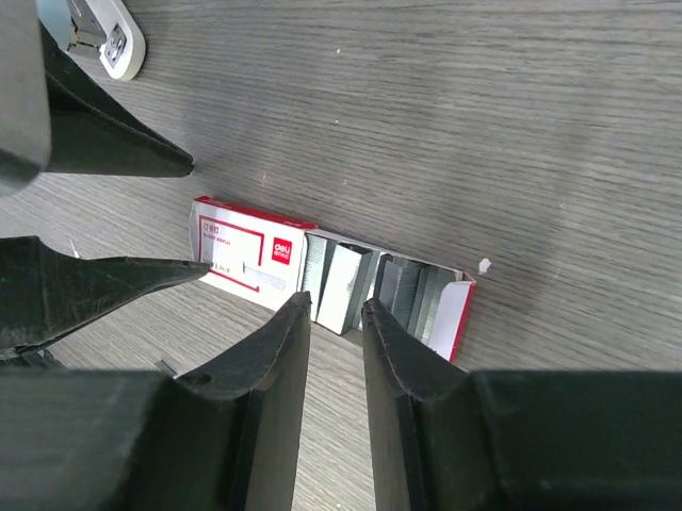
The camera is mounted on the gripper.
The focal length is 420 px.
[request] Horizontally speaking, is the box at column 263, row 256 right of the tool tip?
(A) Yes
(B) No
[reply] (B)
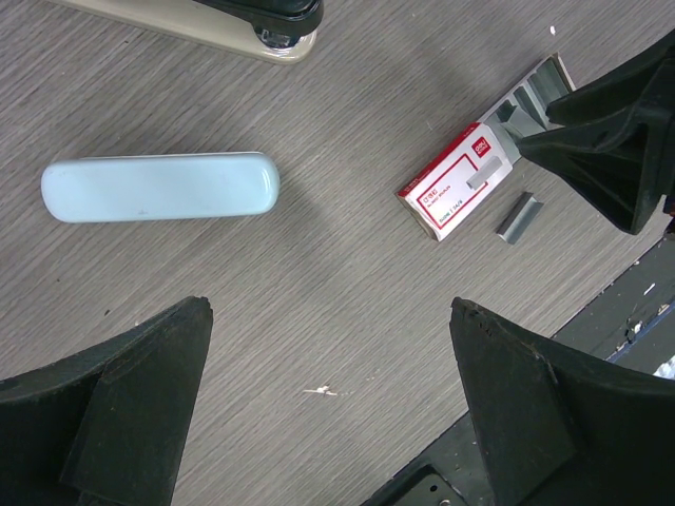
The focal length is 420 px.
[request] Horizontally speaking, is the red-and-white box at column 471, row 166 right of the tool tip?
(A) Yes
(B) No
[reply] (A)
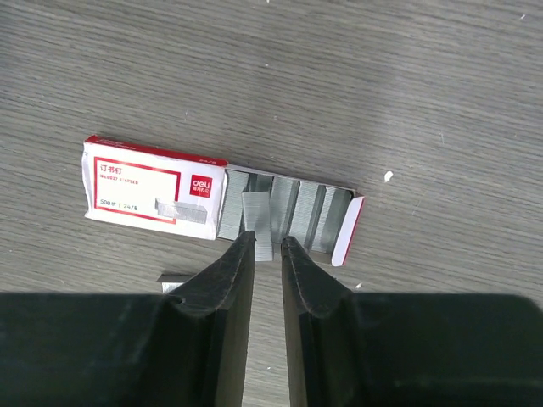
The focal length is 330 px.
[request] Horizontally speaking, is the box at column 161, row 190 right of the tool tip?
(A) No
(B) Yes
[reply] (A)
